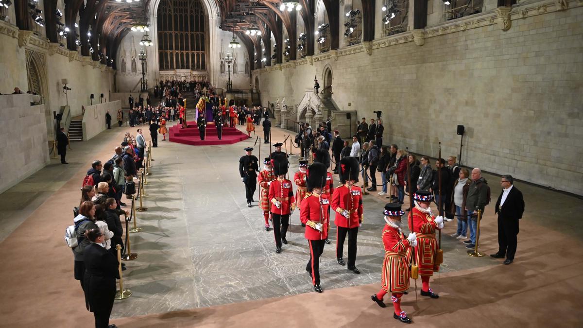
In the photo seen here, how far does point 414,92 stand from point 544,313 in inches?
561

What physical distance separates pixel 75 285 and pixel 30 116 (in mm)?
10727

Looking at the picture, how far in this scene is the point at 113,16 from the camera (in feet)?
130

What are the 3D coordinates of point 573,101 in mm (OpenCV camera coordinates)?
(7609, -1691, 10984)

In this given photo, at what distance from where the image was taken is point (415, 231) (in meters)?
5.43

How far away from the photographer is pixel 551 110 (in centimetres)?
1164

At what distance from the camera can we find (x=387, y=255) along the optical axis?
4867 millimetres

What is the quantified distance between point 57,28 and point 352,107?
17.9m

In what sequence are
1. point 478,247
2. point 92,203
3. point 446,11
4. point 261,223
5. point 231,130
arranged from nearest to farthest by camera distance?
point 92,203
point 478,247
point 261,223
point 446,11
point 231,130

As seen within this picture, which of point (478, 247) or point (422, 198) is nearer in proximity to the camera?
point (422, 198)

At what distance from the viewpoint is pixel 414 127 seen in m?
18.4

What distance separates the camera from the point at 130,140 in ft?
43.2

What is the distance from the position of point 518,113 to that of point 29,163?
643 inches

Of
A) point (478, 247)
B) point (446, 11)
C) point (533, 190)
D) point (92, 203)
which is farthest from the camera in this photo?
point (446, 11)

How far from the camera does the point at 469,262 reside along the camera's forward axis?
22.5 ft

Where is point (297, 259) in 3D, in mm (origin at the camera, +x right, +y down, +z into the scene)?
(105, 1647, 7043)

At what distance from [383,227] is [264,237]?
257 cm

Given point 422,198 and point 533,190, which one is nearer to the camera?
point 422,198

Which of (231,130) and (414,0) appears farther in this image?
(231,130)

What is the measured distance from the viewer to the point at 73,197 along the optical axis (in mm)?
11383

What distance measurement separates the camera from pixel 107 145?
70.7ft

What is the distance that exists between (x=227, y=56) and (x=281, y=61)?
38.2ft

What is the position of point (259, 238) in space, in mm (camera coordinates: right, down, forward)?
(-640, 1483, 8070)
